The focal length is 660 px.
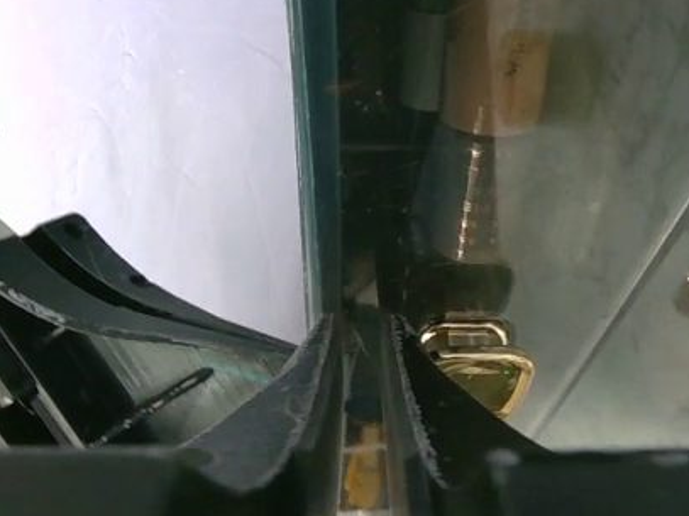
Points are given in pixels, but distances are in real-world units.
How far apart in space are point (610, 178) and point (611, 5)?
0.038m

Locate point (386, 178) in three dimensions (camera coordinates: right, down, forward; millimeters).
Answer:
(8, -14, 117)

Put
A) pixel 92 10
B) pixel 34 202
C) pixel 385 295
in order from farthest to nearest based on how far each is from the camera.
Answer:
pixel 34 202, pixel 92 10, pixel 385 295

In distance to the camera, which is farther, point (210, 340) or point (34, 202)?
point (34, 202)

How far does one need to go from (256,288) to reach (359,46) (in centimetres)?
48.3

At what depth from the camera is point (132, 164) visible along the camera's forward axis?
20.75 inches

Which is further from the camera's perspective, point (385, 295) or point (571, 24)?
point (385, 295)

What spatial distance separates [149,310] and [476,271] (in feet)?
0.456

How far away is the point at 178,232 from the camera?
0.549 metres

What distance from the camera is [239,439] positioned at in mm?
82

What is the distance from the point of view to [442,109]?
10.6 centimetres

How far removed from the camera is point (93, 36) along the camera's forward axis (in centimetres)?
49.0

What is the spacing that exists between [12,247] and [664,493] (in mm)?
241

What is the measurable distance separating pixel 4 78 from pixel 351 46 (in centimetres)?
48.8

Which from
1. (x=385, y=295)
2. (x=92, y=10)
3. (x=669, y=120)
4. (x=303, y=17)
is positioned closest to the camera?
(x=303, y=17)

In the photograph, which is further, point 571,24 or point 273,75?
point 273,75

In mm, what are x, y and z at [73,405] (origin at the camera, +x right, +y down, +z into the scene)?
(-90, 49, 225)

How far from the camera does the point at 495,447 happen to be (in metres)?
0.077

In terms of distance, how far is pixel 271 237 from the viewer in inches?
21.80

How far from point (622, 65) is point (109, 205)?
1.619 feet

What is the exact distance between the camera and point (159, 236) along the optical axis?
550 millimetres

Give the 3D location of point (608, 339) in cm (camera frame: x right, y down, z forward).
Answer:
(6.8, 2.1, 16.9)

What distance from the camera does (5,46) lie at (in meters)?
0.490
